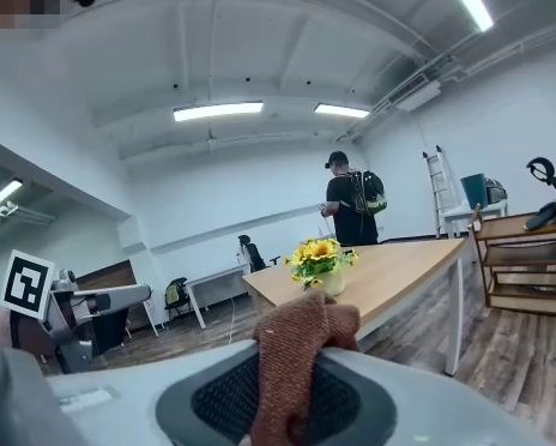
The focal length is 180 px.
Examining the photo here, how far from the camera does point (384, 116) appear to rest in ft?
12.82

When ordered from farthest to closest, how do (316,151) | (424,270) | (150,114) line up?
(316,151)
(150,114)
(424,270)

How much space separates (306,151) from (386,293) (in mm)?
4386

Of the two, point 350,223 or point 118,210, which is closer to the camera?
point 350,223

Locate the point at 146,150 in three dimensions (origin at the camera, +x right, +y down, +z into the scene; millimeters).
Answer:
(-2327, -1359, 2793)

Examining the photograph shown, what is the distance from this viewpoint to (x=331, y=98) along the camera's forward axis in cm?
323.3

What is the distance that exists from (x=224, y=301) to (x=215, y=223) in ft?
5.12

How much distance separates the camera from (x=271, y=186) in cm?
389.7

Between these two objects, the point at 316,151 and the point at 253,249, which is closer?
the point at 253,249

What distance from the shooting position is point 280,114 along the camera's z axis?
3.45 meters

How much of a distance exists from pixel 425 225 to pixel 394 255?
3.93m

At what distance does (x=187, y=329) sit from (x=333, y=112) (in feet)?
14.48

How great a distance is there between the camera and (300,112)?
3522mm

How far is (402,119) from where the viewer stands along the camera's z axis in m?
3.54

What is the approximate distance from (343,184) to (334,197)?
15.3cm

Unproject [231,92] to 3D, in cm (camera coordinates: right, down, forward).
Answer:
(-71.1, -203.8, 252.8)

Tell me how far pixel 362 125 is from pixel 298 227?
2981 mm

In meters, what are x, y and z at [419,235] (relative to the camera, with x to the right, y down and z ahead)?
(3.375, 0.206, 3.633)

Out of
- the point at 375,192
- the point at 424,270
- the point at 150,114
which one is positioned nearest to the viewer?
the point at 424,270

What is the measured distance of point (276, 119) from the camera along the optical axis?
3.58m

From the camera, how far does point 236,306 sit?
293.9 centimetres

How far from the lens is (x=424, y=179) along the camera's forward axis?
3.35 m

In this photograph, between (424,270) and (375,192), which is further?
(375,192)
